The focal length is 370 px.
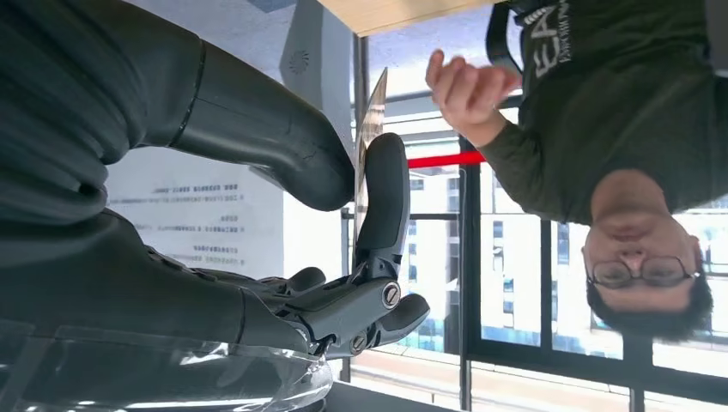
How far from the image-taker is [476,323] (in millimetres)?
3004

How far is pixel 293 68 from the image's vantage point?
135.5 cm

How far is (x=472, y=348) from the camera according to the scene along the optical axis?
301.8cm

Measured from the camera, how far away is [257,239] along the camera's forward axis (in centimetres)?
279.1

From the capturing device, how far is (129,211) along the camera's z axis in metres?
3.21

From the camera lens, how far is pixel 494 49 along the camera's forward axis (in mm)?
919

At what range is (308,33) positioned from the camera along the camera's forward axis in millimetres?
1324

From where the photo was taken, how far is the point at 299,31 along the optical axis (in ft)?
4.40
